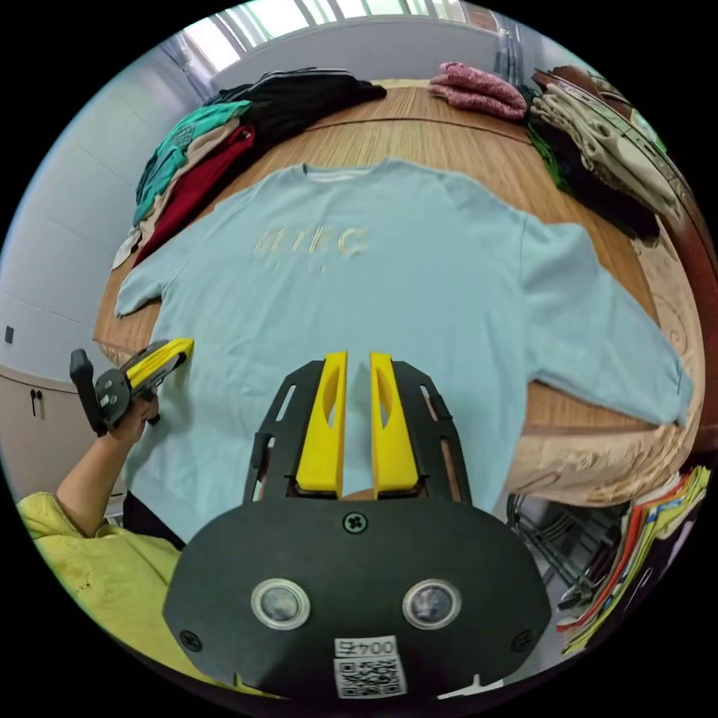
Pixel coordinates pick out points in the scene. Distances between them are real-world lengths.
Query: Tell me how far it is between point (288, 188) and point (253, 190). Say it as you would aloud.
Result: Twelve centimetres.
Query: More than 60 centimetres between the camera and point (288, 188)? Write 1 for yes and 0 for no.
Result: 0
Query: How far off is point (206, 423) from whoever took this picture? Say it as you would aloud.
Result: Thirty-one centimetres.
Query: Estimate the distance between the camera and point (253, 190). Say it as you would aloud.
Result: Thirty-eight centimetres.
Query: Range to point (491, 434)? Say it as you would aloud.
Result: Twenty centimetres.
Query: At what distance from the camera does point (496, 492) appear? Say it as you would aloud.
Result: Seventeen centimetres.
Query: What's the depth to point (547, 351)? Say it as you would aloud.
Result: Twenty centimetres.
